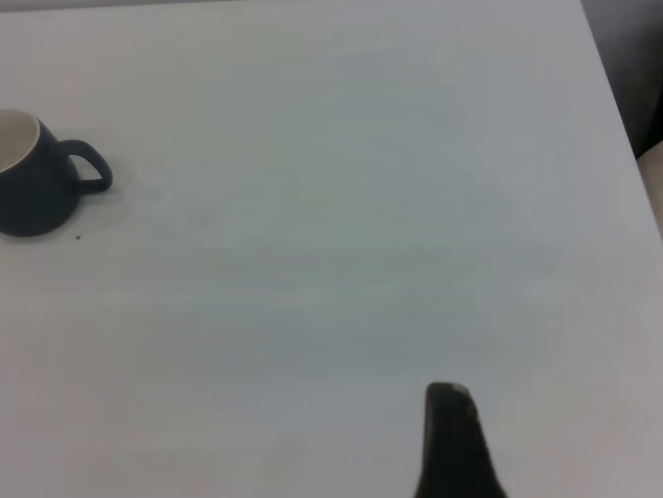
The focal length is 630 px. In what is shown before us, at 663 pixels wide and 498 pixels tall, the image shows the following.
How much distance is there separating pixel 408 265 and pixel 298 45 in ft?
0.983

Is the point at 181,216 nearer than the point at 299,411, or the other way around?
the point at 299,411

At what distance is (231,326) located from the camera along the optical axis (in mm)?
519

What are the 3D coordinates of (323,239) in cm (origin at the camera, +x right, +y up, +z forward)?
(-0.7, 0.9, 56.0)

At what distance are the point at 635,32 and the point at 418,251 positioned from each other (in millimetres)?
501

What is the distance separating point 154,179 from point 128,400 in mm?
217

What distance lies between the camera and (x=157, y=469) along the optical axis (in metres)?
0.461

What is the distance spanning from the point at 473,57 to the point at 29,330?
50.0 centimetres

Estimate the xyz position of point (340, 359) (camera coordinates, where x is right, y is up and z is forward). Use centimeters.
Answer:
(0.7, -8.7, 49.9)

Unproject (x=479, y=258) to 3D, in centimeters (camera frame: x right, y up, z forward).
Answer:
(12.5, -0.8, 54.1)

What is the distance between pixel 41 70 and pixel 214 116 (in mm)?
212

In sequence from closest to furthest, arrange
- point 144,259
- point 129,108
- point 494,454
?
point 494,454
point 144,259
point 129,108

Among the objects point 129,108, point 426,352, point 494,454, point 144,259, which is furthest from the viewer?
point 129,108

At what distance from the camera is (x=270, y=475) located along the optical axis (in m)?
0.454

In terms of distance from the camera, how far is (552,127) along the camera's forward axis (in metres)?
0.614

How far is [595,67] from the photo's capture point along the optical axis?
0.653 m

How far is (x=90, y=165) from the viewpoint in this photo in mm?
613

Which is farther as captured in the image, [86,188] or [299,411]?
[86,188]

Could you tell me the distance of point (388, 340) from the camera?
505mm

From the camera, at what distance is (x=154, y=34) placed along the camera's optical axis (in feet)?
2.362

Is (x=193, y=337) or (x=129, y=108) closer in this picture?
(x=193, y=337)

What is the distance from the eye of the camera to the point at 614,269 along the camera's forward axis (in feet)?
1.734

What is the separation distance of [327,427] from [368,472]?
43mm
